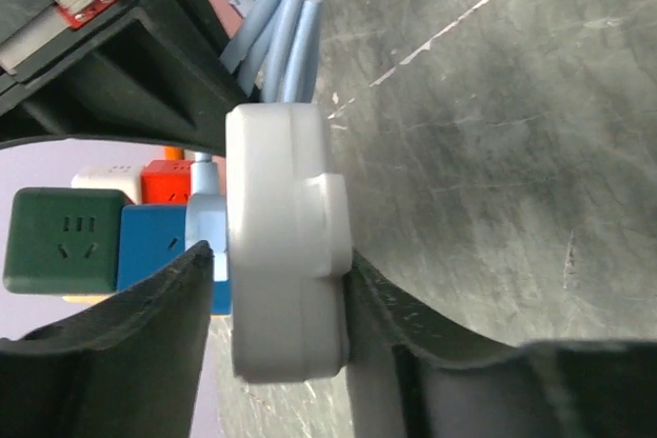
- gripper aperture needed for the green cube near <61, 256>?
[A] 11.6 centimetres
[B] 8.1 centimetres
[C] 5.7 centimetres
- C
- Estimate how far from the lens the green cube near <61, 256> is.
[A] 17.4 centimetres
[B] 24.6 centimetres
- B
